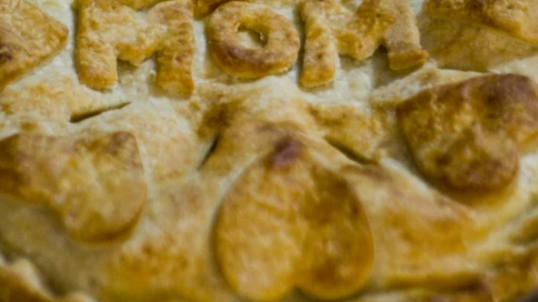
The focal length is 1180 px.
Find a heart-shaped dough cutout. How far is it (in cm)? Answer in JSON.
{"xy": [292, 229], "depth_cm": 35.0}
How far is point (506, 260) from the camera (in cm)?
34.9
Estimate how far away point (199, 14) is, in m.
0.42
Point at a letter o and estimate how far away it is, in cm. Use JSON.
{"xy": [248, 56], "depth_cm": 39.8}
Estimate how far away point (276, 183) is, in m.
0.36
